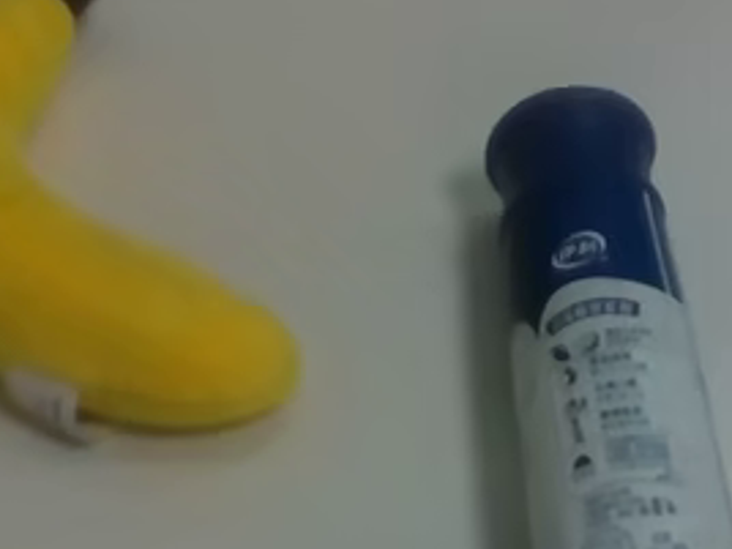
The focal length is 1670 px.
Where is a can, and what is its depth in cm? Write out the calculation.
Position in the image: (615, 427)
Endpoints: (521, 419), (708, 396)
Span in the image = √((708 − 521)² + (419 − 396)²) = 188 px
Physical span ≈ 4.5 cm
Depth = focal length × physical span ÷ span in the image = 1670 × 4.5 ÷ 188 = 40.0 cm
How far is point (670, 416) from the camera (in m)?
0.387
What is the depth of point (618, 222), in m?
0.417
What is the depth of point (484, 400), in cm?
44.4
